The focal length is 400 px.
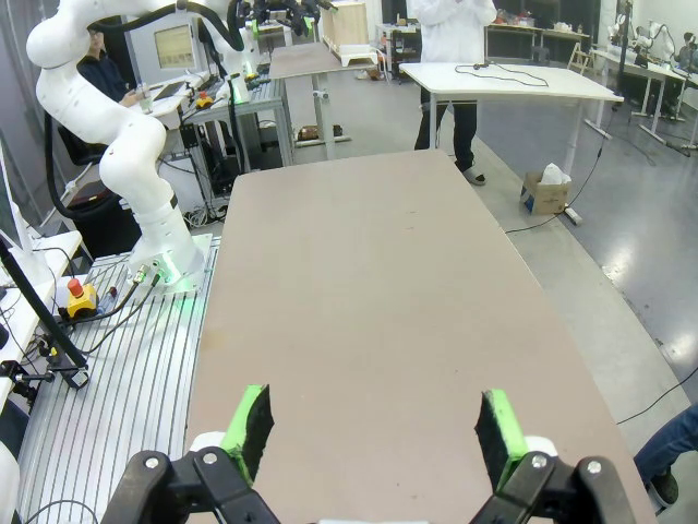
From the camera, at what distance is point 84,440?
2.052ft

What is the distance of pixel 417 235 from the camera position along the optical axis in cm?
78.6

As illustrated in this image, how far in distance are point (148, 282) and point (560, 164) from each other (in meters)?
3.22

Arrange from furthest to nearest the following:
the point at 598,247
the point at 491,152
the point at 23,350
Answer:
the point at 491,152, the point at 598,247, the point at 23,350

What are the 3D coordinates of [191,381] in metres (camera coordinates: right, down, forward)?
(-0.314, 0.215, 0.728)

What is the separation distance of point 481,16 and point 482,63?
30.8 centimetres

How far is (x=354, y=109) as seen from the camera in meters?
4.30

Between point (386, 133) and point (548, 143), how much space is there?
5.233 ft

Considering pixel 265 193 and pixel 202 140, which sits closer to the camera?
pixel 265 193

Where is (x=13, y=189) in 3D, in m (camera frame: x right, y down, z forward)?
(-3.652, -0.941, 3.077)

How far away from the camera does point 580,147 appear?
3169mm

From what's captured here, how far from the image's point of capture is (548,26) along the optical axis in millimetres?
5383

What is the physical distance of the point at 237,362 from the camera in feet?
1.93

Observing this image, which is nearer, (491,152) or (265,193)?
(265,193)

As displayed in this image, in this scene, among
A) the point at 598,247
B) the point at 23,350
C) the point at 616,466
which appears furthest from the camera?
the point at 598,247

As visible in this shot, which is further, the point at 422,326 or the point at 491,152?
the point at 491,152

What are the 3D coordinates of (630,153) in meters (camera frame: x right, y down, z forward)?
(2.910, -1.243, 3.091)

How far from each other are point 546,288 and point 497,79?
1148 mm

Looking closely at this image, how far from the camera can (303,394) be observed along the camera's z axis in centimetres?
53.7

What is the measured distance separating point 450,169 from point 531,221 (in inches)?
64.10

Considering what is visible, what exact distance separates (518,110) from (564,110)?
708 millimetres

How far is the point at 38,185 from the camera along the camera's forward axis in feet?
11.25

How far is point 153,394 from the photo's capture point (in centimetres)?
70.8
